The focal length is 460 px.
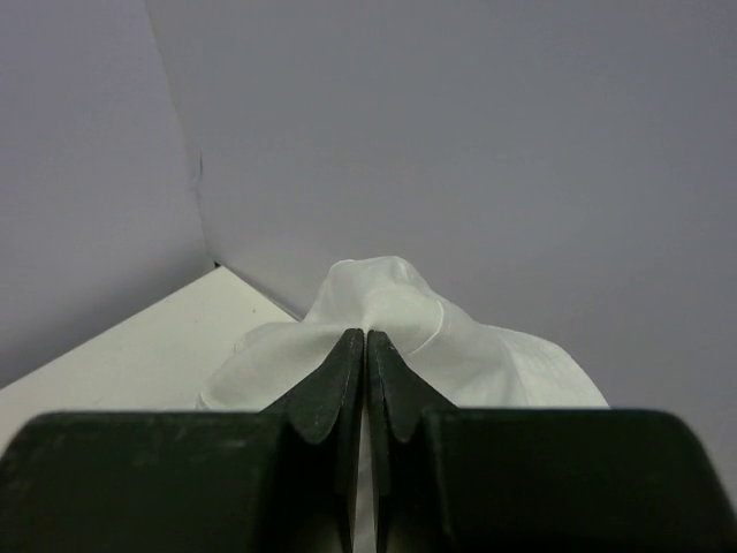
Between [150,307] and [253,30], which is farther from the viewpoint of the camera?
[150,307]

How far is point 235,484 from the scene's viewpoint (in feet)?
0.103

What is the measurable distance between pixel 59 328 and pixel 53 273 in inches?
3.34

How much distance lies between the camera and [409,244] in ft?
1.285

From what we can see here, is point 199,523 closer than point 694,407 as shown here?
Yes

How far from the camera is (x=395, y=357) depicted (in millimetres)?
113

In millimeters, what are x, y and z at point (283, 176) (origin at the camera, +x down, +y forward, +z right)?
(-102, 470, -85)

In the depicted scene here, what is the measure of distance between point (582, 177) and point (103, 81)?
0.491 m

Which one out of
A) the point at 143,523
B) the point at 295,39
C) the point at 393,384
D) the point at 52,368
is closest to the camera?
the point at 143,523

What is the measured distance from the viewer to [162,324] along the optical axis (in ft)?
1.957

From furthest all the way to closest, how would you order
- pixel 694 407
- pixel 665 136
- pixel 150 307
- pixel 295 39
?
1. pixel 150 307
2. pixel 295 39
3. pixel 694 407
4. pixel 665 136

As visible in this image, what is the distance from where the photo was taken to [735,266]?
0.227 meters

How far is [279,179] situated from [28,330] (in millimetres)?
376

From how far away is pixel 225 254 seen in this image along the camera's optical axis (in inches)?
26.45

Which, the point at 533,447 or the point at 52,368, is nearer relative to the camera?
the point at 533,447

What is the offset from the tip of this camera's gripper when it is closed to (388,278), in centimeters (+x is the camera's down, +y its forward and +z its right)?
(-1.8, 0.8, 1.1)

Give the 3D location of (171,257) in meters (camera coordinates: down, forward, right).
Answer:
(-0.026, 0.661, -0.285)

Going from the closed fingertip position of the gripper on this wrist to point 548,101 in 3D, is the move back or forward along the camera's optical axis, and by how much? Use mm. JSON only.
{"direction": "forward", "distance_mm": 100}

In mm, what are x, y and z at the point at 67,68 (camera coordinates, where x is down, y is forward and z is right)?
(-210, 455, -304)

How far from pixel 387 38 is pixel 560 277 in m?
0.196

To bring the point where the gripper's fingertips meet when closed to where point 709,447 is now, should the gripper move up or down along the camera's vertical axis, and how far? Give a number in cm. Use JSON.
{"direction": "down", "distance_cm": 9.3}

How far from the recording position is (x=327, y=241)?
476mm

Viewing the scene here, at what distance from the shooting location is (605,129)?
0.775ft

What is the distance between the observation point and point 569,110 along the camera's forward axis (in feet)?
0.799

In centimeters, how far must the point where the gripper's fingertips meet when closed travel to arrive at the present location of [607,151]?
18.2

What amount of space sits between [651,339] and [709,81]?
0.153 meters

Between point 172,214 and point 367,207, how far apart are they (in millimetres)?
352
